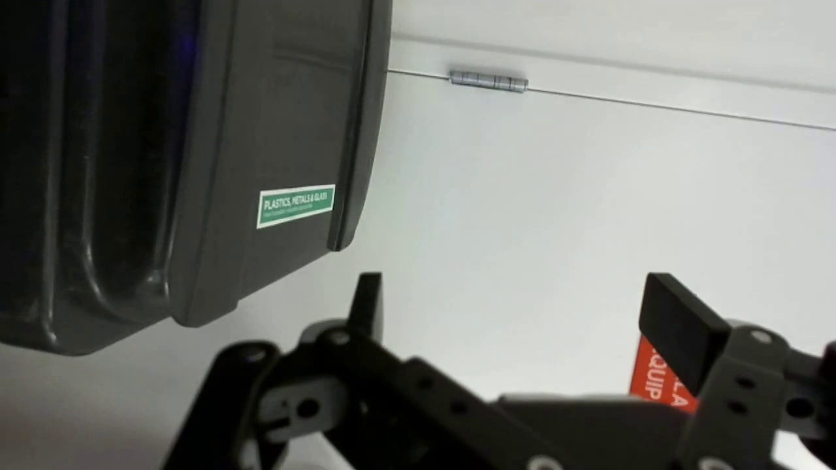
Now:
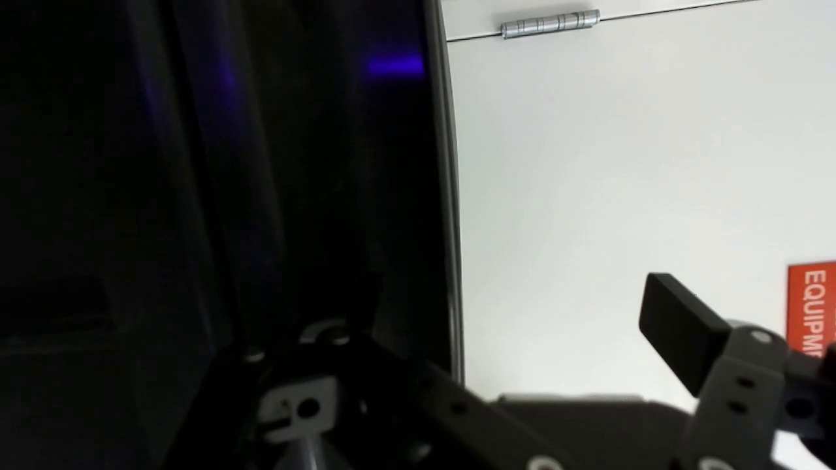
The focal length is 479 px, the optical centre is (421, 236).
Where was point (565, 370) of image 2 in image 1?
hidden
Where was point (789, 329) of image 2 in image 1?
[633, 390]
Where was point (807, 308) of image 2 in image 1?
[650, 374]
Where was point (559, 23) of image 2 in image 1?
[495, 82]
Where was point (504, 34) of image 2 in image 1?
[451, 79]
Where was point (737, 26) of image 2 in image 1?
[633, 122]
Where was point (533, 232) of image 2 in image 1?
[438, 246]
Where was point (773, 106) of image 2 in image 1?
[651, 194]
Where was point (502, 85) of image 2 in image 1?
[441, 119]
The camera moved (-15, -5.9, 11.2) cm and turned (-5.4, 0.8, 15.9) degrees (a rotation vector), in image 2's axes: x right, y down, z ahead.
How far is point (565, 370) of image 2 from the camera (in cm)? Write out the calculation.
Match in image 1: hidden, so can't triangulate
Depth by eye ≈ 73.2 cm
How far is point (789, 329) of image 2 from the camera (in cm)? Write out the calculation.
Match in image 1: (633, 390)
Lens distortion: small
With the camera's turn undone = (633, 390) rotated by (5.4, -0.8, -15.9) degrees = (648, 281)
Parallax in x = 648 − 789 = -141 px
Pixels from centre = 648 − 421 = 227 px
Depth = (focal length × move right − pixels from centre × move ahead) / parallax = (479 × (-15) − 227 × 11.2) / (-141) = (-7185 − 2542.4) / (-141) = -9727.4 / (-141) = 69.0 cm
